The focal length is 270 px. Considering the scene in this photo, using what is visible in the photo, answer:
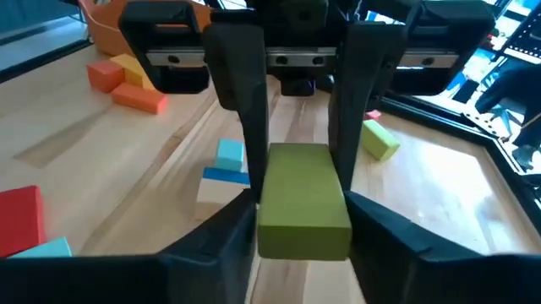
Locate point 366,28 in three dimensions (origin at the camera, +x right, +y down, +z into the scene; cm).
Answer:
(4.0, -5.5, 12.1)

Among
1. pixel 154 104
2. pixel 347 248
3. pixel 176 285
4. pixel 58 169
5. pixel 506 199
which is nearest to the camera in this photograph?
pixel 176 285

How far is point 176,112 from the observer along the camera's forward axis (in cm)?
37.1

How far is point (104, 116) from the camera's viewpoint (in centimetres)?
33.2

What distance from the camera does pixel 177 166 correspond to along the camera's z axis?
1.001ft

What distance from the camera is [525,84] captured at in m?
2.17

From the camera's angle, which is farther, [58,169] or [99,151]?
[99,151]

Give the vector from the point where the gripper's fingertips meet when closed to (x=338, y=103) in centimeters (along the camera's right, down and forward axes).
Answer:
(1.7, -4.1, 1.5)

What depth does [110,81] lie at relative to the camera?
0.36 meters

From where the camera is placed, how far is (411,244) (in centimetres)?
6.3

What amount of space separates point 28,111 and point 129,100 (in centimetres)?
10.3

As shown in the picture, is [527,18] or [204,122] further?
[527,18]

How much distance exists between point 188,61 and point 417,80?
5.40 inches

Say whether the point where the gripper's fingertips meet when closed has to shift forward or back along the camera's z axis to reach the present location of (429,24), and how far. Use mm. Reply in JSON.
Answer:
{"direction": "forward", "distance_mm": 20}

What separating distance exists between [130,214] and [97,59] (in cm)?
29.0

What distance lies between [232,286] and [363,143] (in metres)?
0.39

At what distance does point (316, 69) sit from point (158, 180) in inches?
8.26

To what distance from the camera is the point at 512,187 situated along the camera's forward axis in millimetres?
450

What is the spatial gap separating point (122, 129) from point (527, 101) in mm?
2922

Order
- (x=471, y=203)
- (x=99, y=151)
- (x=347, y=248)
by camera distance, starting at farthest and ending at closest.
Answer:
1. (x=471, y=203)
2. (x=99, y=151)
3. (x=347, y=248)

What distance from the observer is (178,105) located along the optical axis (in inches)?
15.08

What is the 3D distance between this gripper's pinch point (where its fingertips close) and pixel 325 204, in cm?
1.7

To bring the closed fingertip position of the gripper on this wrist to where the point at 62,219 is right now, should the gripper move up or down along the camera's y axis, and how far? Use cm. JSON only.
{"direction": "down", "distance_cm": 3.9}

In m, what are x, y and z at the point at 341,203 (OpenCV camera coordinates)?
(0.022, 0.017, 0.094)

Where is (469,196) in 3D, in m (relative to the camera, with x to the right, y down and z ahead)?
(0.286, 0.065, 0.406)

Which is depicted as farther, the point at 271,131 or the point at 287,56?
the point at 271,131

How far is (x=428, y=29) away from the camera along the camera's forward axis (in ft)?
0.44
